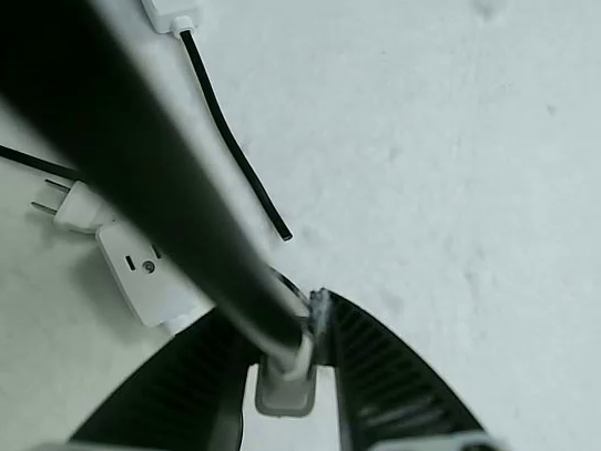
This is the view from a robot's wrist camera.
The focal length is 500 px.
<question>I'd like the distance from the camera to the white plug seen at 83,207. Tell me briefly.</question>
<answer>The white plug seen at 83,207 is at a depth of 239 millimetres.</answer>
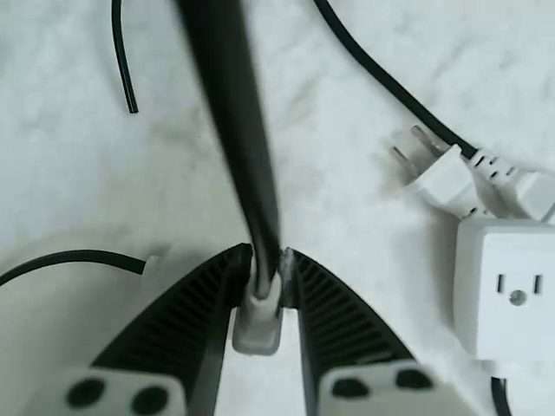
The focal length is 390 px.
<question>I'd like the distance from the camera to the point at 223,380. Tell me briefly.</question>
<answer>The point at 223,380 is at a depth of 156 millimetres.</answer>
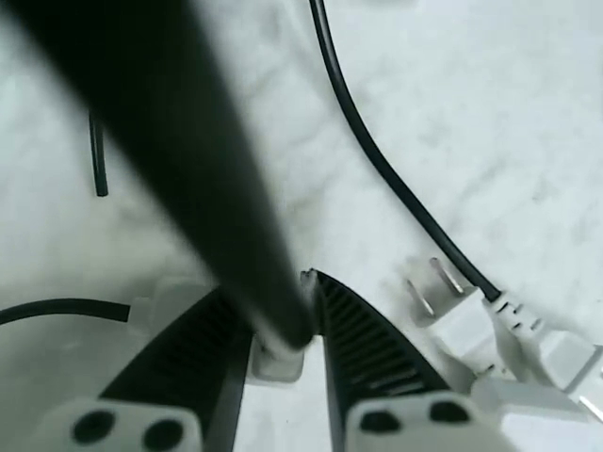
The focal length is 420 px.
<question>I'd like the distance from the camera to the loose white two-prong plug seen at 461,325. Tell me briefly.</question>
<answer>The loose white two-prong plug seen at 461,325 is at a depth of 137 millimetres.</answer>
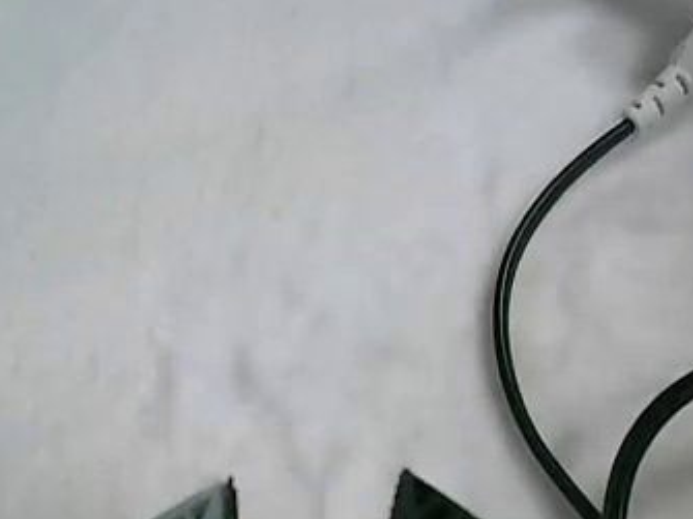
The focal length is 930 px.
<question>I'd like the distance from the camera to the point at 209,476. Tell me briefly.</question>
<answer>The point at 209,476 is at a depth of 213 millimetres.</answer>
